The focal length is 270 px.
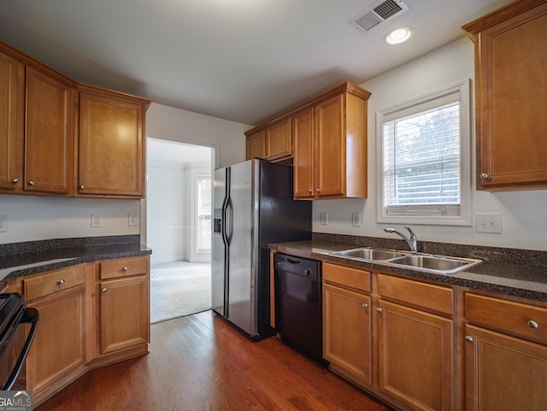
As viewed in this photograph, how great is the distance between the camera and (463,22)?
166cm

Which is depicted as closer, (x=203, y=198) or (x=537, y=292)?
(x=537, y=292)

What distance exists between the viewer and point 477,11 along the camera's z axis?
5.13 feet

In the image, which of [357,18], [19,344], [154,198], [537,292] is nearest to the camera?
[537,292]

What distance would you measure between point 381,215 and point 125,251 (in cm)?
216

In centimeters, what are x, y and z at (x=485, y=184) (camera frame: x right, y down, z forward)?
(118, -12, 145)

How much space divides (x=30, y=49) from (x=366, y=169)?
2.77 m

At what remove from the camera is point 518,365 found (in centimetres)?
111

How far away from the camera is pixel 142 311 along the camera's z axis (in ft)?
7.33

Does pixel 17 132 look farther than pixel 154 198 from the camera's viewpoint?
No

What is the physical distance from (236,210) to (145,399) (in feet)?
5.28

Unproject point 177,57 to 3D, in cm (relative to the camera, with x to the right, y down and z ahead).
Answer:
(-74, -114, 207)

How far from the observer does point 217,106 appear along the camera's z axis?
299 centimetres

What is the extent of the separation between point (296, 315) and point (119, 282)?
1.45 meters

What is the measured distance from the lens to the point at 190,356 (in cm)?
224

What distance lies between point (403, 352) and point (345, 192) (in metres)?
1.20

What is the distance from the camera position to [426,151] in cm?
203

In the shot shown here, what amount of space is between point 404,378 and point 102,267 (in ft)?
7.15

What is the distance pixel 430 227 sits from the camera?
6.50ft

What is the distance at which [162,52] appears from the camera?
201 cm

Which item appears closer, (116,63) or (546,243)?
(546,243)

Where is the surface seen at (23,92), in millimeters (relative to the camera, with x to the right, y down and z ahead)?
(-1656, -746, 1799)

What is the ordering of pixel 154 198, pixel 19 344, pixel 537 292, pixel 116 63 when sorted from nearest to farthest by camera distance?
pixel 537 292
pixel 19 344
pixel 116 63
pixel 154 198
